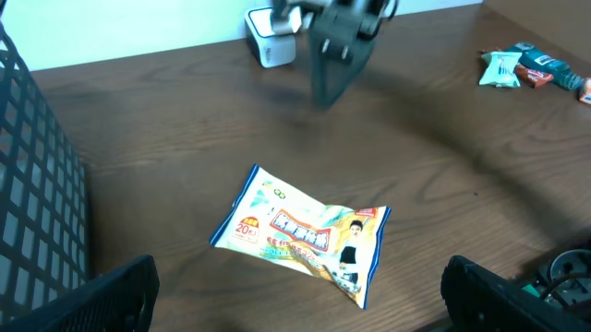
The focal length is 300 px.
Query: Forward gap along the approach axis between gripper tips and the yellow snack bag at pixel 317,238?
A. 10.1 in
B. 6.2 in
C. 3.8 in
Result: A
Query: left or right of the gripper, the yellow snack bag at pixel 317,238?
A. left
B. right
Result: B
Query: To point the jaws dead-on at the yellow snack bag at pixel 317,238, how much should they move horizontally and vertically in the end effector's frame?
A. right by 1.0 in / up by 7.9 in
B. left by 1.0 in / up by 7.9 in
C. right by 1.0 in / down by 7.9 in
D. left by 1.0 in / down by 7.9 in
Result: C
